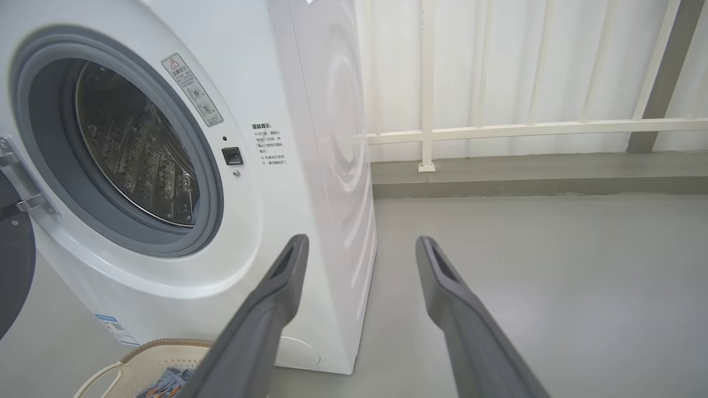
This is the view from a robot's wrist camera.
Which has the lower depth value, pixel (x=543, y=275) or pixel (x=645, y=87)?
pixel (x=543, y=275)

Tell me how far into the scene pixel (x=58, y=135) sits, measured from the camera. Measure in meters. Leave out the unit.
0.403

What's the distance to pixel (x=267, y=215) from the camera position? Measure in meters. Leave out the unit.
0.343

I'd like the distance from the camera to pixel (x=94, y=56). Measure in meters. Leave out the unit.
0.290

